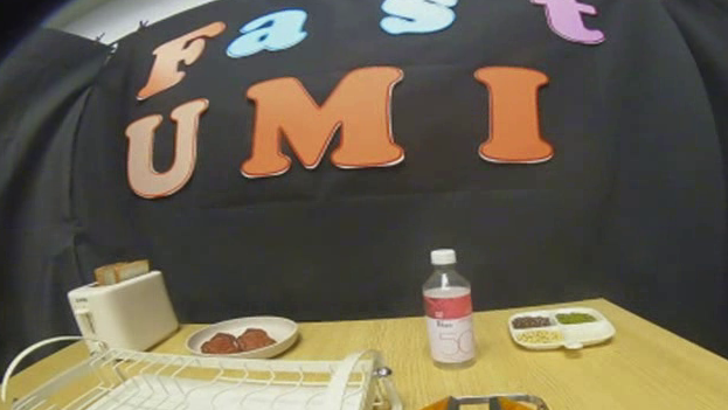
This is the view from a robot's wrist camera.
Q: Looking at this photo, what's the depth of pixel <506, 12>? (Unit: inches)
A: Around 29.2 inches
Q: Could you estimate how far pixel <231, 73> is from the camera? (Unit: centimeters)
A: Around 83.4 centimeters
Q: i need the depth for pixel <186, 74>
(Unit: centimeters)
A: Around 86.1 centimeters
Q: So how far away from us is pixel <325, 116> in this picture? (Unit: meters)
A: Around 0.782 meters
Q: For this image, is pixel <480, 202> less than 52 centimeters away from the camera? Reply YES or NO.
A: NO
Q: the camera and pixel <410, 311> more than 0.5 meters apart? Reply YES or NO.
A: YES
